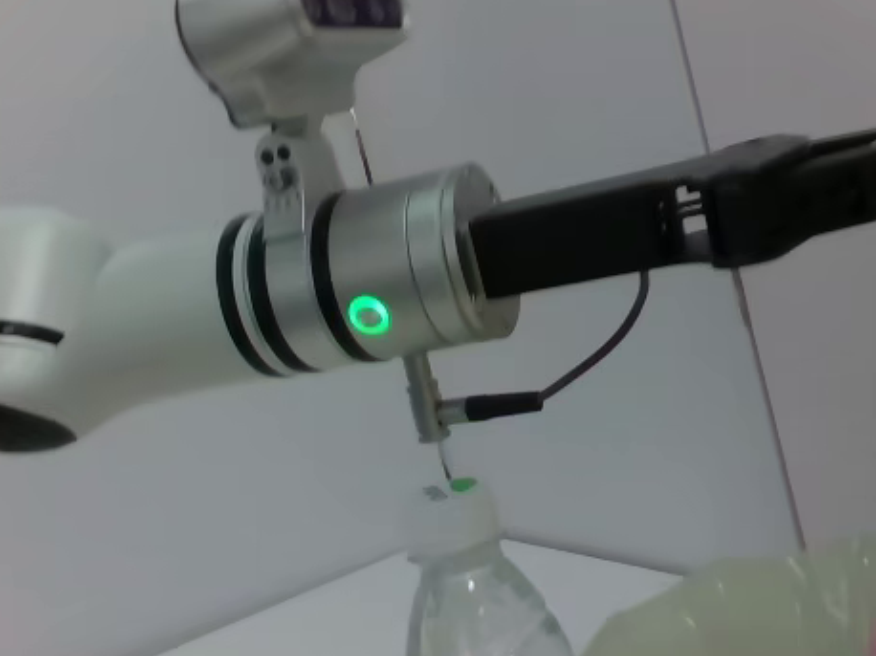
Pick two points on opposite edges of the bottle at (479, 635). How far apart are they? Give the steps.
Actual size ≈ 5.0 cm
Endpoints: (406, 652), (555, 619)
Size in the image = √((555 − 406)² + (652 − 619)²) = 153 px
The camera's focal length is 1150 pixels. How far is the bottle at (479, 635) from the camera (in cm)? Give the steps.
Depth = focal length × actual size ÷ size in the image = 1150 × 5.0 ÷ 153 = 37.6 cm
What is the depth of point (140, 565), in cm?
90.5
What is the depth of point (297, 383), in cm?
96.3
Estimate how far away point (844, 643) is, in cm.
54.5
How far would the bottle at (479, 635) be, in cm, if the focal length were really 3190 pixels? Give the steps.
Depth = focal length × actual size ÷ size in the image = 3190 × 5.0 ÷ 153 = 104.2 cm
